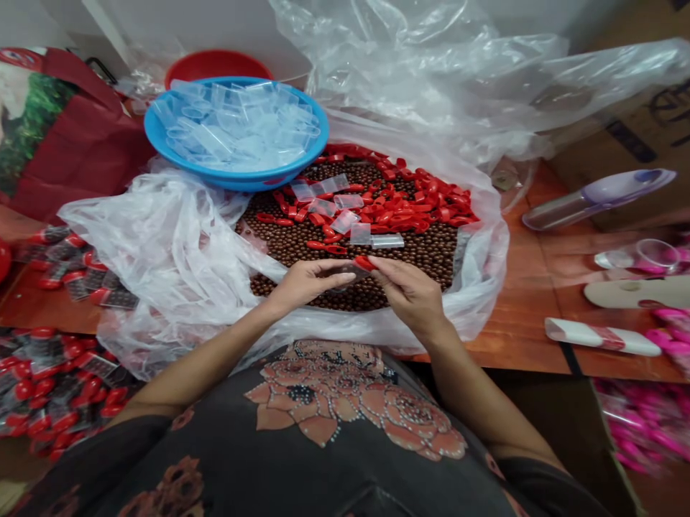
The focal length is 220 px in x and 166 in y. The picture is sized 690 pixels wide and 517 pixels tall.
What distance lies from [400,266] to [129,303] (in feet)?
1.514

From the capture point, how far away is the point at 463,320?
0.402 m

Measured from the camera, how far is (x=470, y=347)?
0.441 meters

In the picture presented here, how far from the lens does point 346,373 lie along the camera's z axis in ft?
0.776

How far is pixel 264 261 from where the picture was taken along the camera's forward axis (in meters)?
0.371

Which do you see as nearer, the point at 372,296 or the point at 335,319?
the point at 335,319

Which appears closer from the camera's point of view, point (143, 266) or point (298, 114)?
point (143, 266)

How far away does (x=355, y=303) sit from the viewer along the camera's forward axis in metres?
0.399

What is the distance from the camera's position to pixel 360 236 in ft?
1.440

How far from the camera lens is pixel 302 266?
0.285 m

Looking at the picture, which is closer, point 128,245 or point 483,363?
point 128,245

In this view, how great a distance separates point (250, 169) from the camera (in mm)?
397

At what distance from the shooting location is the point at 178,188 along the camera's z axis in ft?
1.149

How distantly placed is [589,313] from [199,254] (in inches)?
28.63

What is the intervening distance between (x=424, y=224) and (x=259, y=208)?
0.322m

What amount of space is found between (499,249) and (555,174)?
40.4 centimetres

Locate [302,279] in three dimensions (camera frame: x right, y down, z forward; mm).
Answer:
(-55, 35, 275)

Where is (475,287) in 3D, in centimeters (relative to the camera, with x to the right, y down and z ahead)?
(20.9, 6.3, 42.4)

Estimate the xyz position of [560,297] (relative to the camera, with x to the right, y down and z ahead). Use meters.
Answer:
(0.406, 0.101, 0.525)

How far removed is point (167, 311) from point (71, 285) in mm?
247

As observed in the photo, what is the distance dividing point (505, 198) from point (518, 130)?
17.0 centimetres
